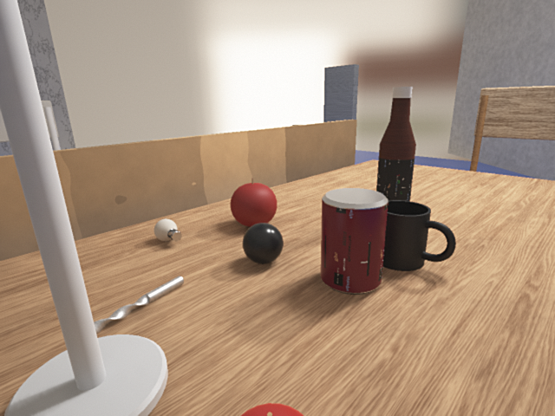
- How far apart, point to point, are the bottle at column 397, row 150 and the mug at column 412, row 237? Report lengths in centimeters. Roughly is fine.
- About 19 centimetres.
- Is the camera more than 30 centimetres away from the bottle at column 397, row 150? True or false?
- True
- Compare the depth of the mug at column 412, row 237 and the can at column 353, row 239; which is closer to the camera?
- Looks like the can.
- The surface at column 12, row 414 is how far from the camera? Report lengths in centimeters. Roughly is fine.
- 23 centimetres from the camera.
